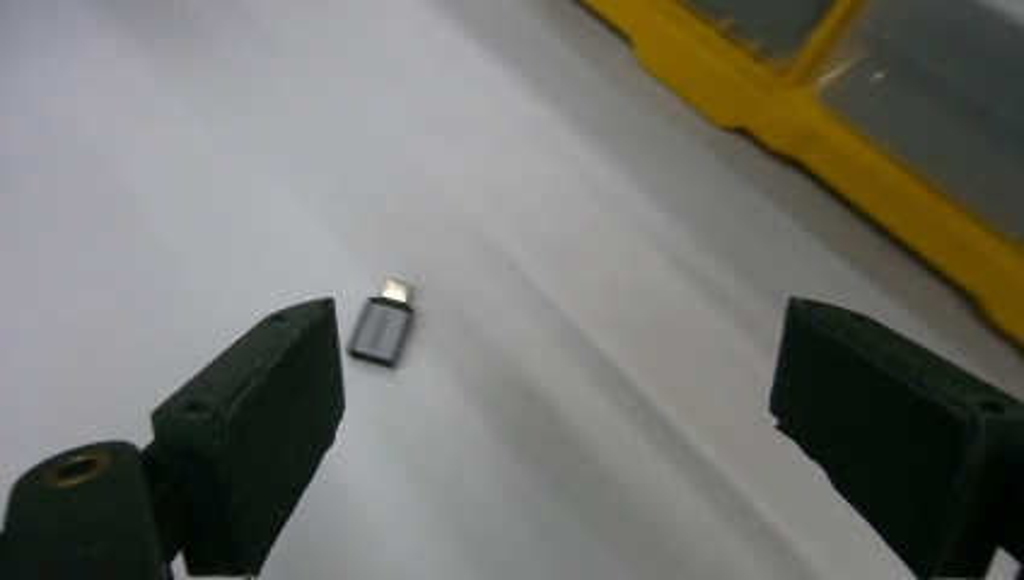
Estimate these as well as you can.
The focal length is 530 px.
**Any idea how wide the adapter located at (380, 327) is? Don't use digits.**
fifteen millimetres

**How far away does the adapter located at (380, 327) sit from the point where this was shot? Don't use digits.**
one hundred fifty-four millimetres

